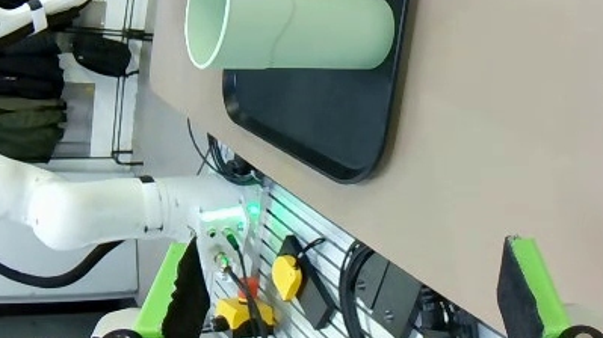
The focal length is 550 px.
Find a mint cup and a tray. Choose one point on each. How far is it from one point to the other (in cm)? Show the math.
Mint cup: at (256, 15), depth ≈ 37.7 cm
Tray: at (327, 116), depth ≈ 54.5 cm
Difference across the image ≈ 8.9 cm
Depth difference = 54.5 - 37.7 = 16.8 cm
Distance = √(difference across the image² + depth difference²) = √(8.9² + 16.8²) = 19.0 cm
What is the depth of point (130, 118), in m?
4.27
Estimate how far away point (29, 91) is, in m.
3.60
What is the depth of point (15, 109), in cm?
353.2
